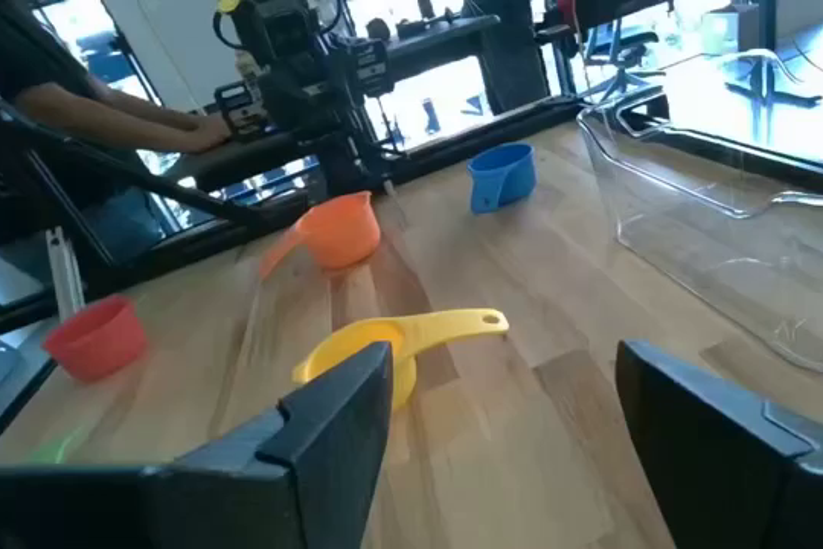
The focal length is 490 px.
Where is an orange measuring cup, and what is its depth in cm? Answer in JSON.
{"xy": [337, 229], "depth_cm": 51.2}
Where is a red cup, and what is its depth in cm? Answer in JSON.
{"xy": [96, 342], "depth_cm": 46.3}
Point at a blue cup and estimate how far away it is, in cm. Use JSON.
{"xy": [503, 166], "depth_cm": 51.6}
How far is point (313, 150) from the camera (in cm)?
67.7
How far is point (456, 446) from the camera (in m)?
0.29
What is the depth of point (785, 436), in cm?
6.4
